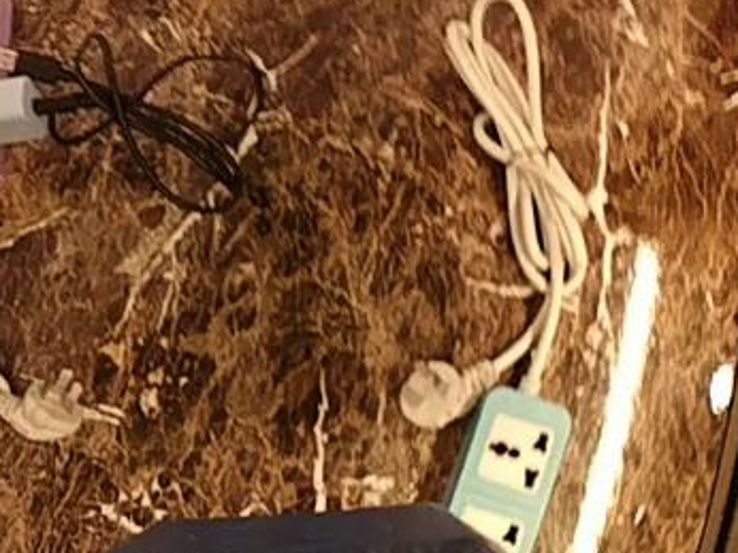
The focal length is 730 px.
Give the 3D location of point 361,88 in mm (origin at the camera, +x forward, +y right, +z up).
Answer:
(455, -3, 119)

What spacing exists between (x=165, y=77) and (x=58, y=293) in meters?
0.156

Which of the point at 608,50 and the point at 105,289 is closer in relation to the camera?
the point at 105,289

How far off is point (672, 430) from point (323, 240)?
23.5 cm

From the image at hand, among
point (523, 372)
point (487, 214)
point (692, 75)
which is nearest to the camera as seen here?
point (523, 372)

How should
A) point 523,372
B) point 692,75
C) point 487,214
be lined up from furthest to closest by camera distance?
point 692,75
point 487,214
point 523,372

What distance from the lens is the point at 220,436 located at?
1.283 ft

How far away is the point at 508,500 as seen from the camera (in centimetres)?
35.7

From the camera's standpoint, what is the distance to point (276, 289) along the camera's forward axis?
416 millimetres

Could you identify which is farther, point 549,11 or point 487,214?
point 549,11

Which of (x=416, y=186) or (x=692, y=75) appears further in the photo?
(x=692, y=75)

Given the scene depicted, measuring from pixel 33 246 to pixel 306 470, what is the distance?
0.215 m

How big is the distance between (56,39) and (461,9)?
28.1cm

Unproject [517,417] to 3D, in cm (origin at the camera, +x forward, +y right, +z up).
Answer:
(36.9, 7.7, -7.2)

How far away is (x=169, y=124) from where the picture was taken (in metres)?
0.406

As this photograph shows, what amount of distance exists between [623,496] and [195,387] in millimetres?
252

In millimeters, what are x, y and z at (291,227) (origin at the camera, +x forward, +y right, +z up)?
(427, -45, 29)

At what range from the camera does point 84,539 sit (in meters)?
0.370

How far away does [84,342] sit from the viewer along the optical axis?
0.402m

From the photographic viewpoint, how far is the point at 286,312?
41.2 cm

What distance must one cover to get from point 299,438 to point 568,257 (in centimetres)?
17.9

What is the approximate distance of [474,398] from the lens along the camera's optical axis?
1.271 ft

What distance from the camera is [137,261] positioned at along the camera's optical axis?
417mm
